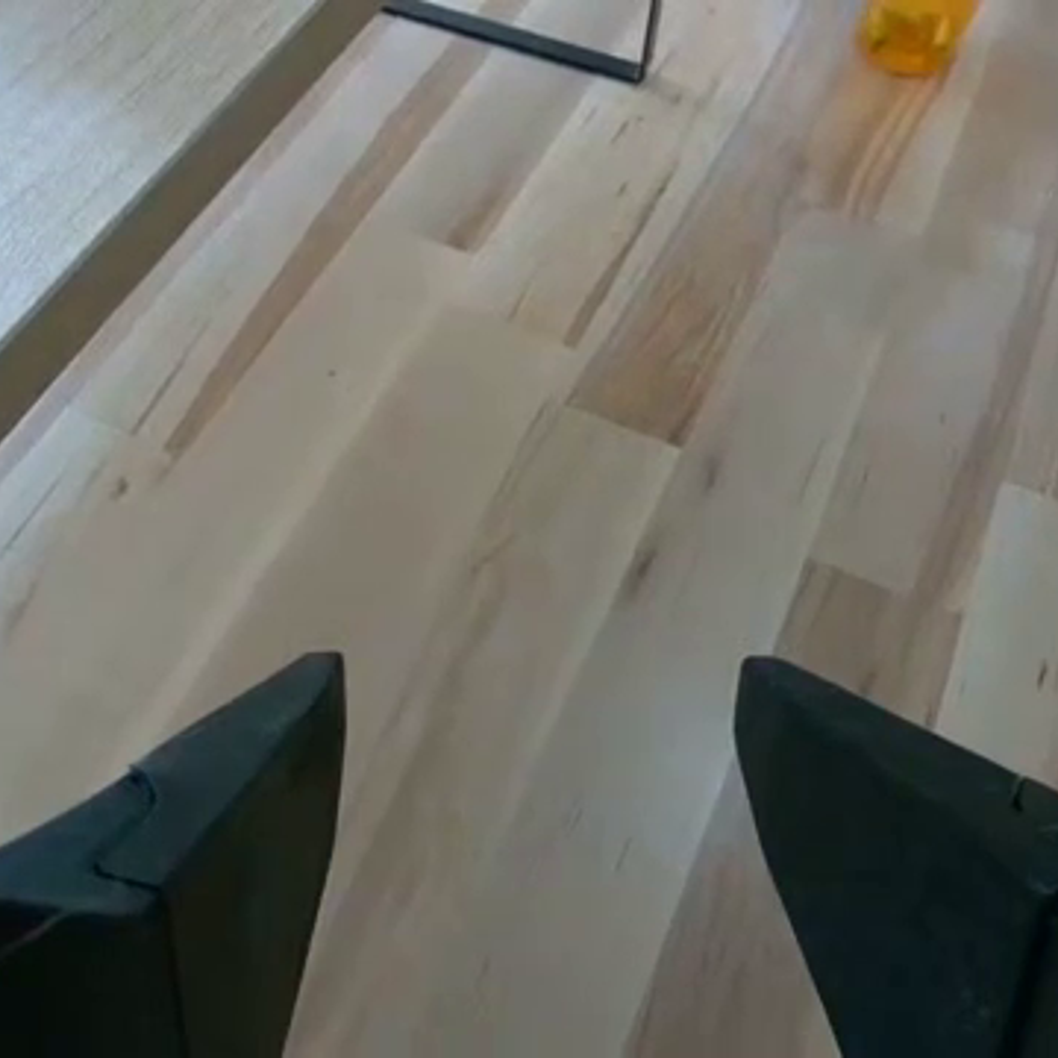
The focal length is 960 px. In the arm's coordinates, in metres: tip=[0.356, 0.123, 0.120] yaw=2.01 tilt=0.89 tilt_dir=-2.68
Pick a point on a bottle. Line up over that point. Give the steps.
Bottle: pixel (909, 54)
Spot straight below the gripper: (534, 911)
Offset right in the picture ~ 0.154 m
Offset up in the picture ~ 0.309 m
Picture right, in the arm's axes = (cos(yaw), sin(yaw)) = (cos(2.01), sin(2.01)) = (-0.425, 0.905)
Picture up, in the arm's axes = (-sin(yaw), cos(yaw)) = (-0.905, -0.425)
Move = offset right * picture right + offset up * picture up = 0.154 * (-0.425, 0.905) + 0.309 * (-0.905, -0.425) = (-0.345, 0.008) m
Goal = tip + move = (0.356, 0.123) + (-0.345, 0.008) = (0.011, 0.131) m
Length of the move = sqrt((-0.345)**2 + 0.008**2) = 0.345 m
Lined up before the move (within 0.02 m)? 0.345 >= 0.02, so no
